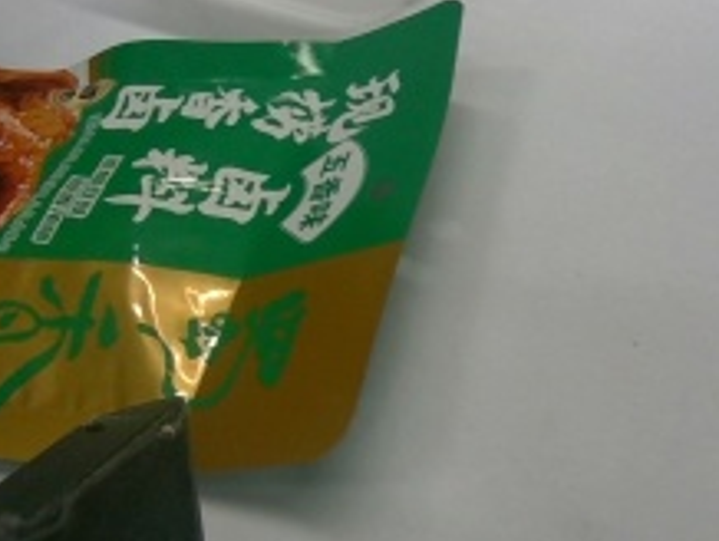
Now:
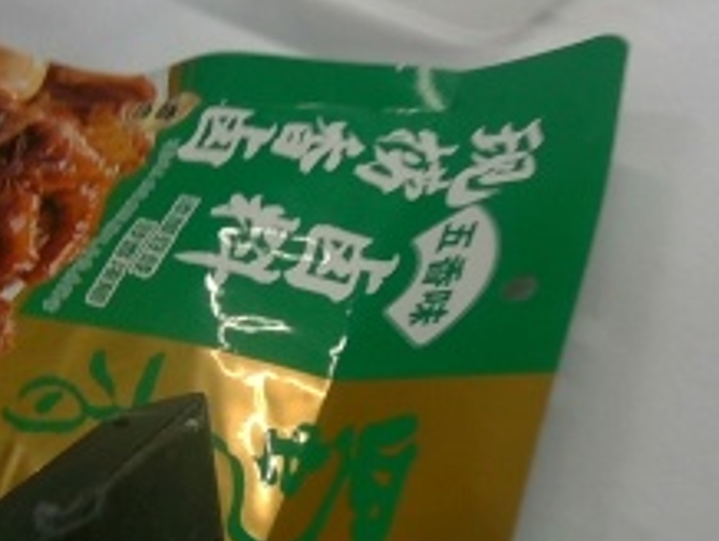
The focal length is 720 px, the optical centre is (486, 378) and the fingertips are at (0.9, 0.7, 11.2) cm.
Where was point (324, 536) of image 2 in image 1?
[238, 382]
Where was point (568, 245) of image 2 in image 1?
[418, 156]
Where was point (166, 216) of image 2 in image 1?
[95, 171]
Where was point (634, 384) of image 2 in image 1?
[482, 264]
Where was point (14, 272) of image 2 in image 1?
out of view
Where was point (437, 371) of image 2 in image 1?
[319, 257]
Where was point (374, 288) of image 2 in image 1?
[272, 210]
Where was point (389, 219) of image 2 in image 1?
[282, 159]
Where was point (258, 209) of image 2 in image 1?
[172, 159]
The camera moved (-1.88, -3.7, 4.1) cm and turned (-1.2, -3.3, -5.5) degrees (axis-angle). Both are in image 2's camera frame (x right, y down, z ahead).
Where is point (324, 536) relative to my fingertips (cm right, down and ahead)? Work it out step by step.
In image 1: (238, 382)
Lens distortion: small
Without the rotation = (238, 382) rotated by (1.2, 3.3, 5.5) degrees = (285, 346)
Disparity in y = 346 − 536 = -190 px
Pixels from centre = 346 − 378 = -32 px
Depth = (focal length × move down − pixels from centre × move ahead) ÷ disparity = (720 × (-3.7) − (-32) × 4.1) ÷ (-190) = (-2664 − (-131.2)) ÷ (-190) = -2532.8 ÷ (-190) = 13.3 cm
Right of the camera = (x − centre x) × depth ÷ focal length = (324 − 486) × 13.3 ÷ 720 = -3.0 cm
Down from the camera = (y − centre y) × depth ÷ focal length = (536 − 378) × 13.3 ÷ 720 = 2.9 cm
From the fingertips = (right, down, depth) − fingertips = (-3.0, 2.9, 13.3) − (0.9, 0.7, 11.2) = (-3.9, 2.2, 2.1) cm
Between the fingers? no
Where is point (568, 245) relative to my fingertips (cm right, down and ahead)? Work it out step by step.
In image 1: (418, 156)
Lens distortion: small
Without the rotation = (418, 156) rotated by (1.2, 3.3, 5.5) degrees = (482, 137)
Disparity in y = 137 − 245 = -108 px
Pixels from centre = 137 − 378 = -241 px
Depth = (focal length × move down − pixels from centre × move ahead) ÷ disparity = (720 × (-3.7) − (-241) × 4.1) ÷ (-108) = (-2664 − (-988.1)) ÷ (-108) = -1675.9 ÷ (-108) = 15.5 cm
Right of the camera = (x − centre x) × depth ÷ focal length = (568 − 486) × 15.5 ÷ 720 = 1.8 cm
Down from the camera = (y − centre y) × depth ÷ focal length = (245 − 378) × 15.5 ÷ 720 = -2.9 cm
From the fingertips = (right, down, depth) − fingertips = (1.8, -2.9, 15.5) − (0.9, 0.7, 11.2) = (0.9, -3.6, 4.3) cm
Between the fingers? no
